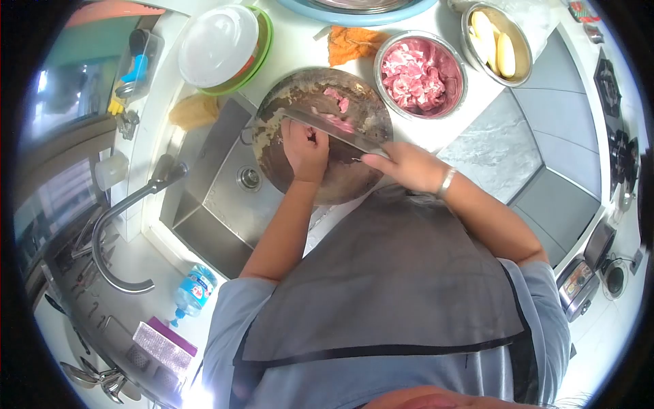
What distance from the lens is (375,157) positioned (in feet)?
1.05

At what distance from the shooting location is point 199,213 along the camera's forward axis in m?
0.80

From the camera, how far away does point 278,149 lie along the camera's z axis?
16.50 inches

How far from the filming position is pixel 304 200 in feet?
1.21

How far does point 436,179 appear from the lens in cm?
27.1

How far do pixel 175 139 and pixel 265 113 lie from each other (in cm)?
33.6

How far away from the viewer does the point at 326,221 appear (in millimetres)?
524

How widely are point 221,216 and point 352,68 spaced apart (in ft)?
2.59

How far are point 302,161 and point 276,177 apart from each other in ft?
0.36

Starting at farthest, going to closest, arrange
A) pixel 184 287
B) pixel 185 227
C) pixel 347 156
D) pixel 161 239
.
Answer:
pixel 185 227, pixel 161 239, pixel 184 287, pixel 347 156

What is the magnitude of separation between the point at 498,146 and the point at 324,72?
55.56 inches

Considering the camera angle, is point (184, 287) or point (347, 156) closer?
point (347, 156)

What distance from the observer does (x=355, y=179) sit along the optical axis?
424mm

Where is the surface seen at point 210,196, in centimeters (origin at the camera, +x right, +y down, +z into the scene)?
(-54.1, -2.4, 79.1)

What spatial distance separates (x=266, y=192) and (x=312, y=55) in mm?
537

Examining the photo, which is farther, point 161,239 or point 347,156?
point 161,239

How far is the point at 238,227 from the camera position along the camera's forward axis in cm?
84.6

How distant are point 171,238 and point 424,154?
0.90 m

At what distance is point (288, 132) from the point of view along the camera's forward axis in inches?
13.79

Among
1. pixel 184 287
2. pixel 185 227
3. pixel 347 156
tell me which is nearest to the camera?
pixel 347 156

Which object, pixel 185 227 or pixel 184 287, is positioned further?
pixel 185 227

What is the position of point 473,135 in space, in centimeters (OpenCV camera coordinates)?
(91.6, -44.2, 112.0)

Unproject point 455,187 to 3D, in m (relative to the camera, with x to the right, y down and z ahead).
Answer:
(0.169, -0.021, 0.261)
